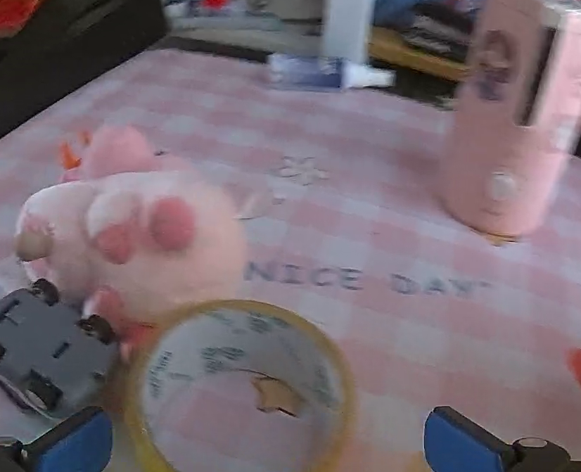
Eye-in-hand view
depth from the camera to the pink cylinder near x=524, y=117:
285 mm.
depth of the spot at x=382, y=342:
259 mm.
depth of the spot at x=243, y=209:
332 mm.
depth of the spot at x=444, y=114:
486 mm.
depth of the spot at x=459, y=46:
497 mm.
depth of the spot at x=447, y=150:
351 mm.
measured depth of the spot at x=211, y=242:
209 mm.
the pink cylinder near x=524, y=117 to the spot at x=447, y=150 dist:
73 mm.
